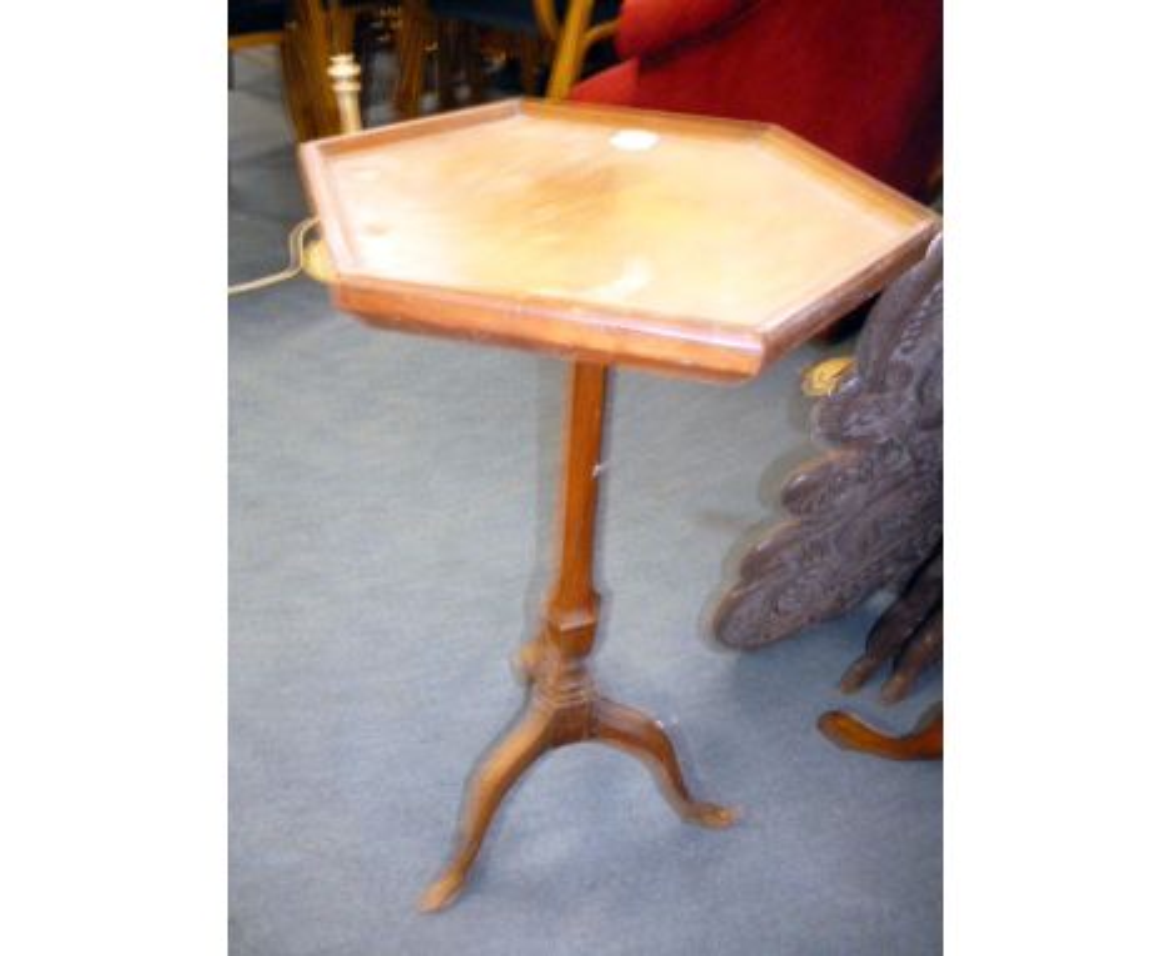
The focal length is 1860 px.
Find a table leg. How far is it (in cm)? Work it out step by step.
Pixel: (569, 664)
Opposite edges: (444, 904), (604, 369)
Size in pixels = sqrt((604 - 444)^2 + (904 - 369)^2) = 558 px
Real size: about 46.7 cm
Depth = focal length * real size / size in pixels = 1860 * 46.7 / 558 = 155.7 cm
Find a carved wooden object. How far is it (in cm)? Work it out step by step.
Pixel: (859, 484)
Opposite edges: (794, 634), (939, 239)
Size in pixels = sqrt((939 - 794)^2 + (634 - 239)^2) = 421 px
Real size: about 38.2 cm
Depth = focal length * real size / size in pixels = 1860 * 38.2 / 421 = 168.8 cm
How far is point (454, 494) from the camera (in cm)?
206.0
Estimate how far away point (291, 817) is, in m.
1.623
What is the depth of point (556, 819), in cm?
164.0
